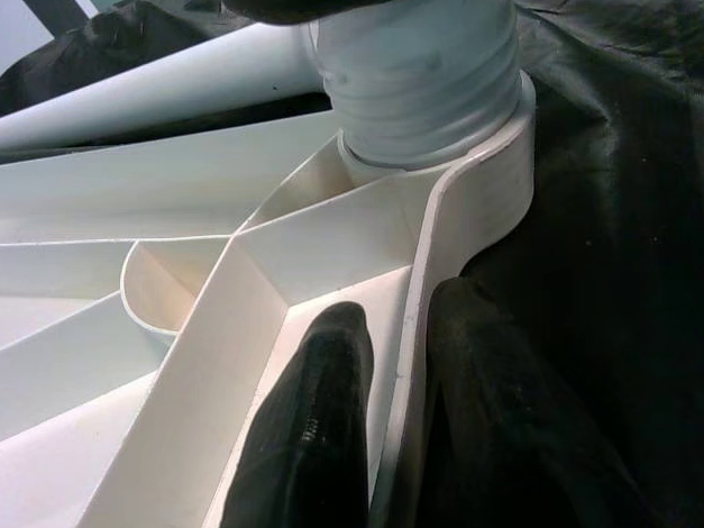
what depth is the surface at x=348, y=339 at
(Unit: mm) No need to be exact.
80 mm
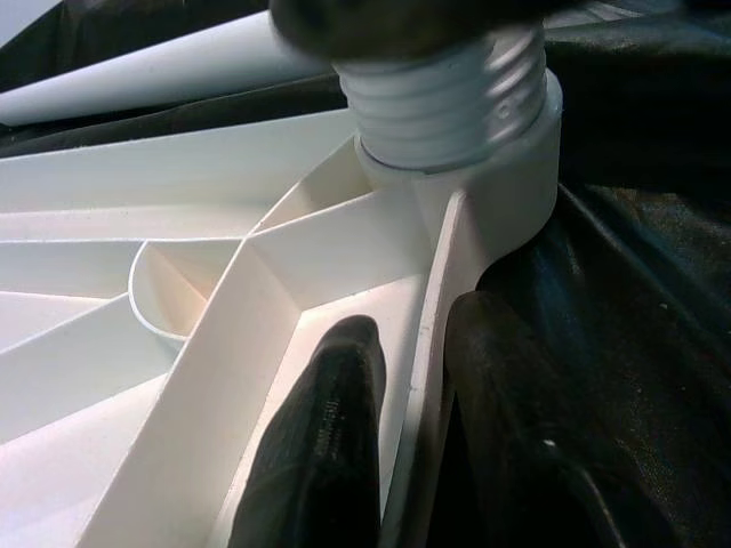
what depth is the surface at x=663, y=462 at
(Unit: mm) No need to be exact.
94 mm
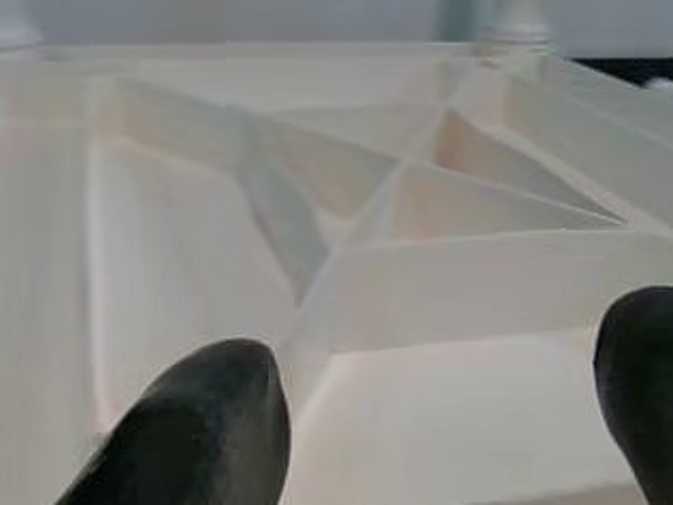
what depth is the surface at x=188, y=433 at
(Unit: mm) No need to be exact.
74 mm
